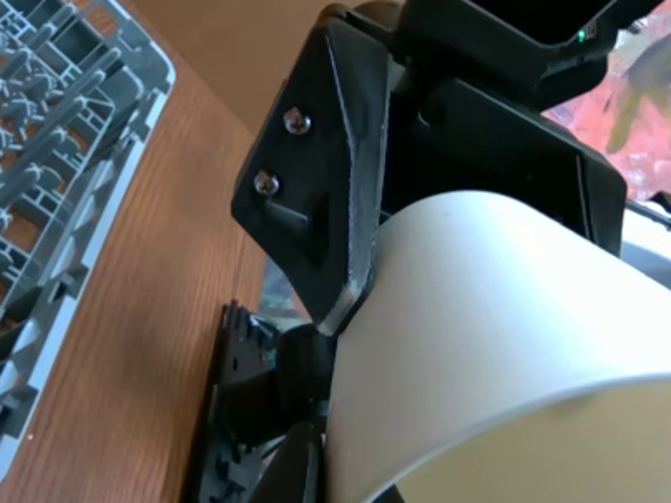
Question: I need to know which of the spot at pixel [156, 50] and the spot at pixel [495, 319] is farther from the camera.
Answer: As for the spot at pixel [156, 50] and the spot at pixel [495, 319], the farther away is the spot at pixel [156, 50].

Question: Which is farther out, the spot at pixel [668, 266] or the spot at pixel [445, 397]?
Answer: Between the spot at pixel [668, 266] and the spot at pixel [445, 397], the object deeper in the scene is the spot at pixel [668, 266].

Question: I need to know if the spot at pixel [655, 457] is closer than 4 cm to the camera.
Answer: No.

Question: Estimate the camera's range to the spot at pixel [0, 5].
Answer: The spot at pixel [0, 5] lies at roughly 52.3 cm from the camera.

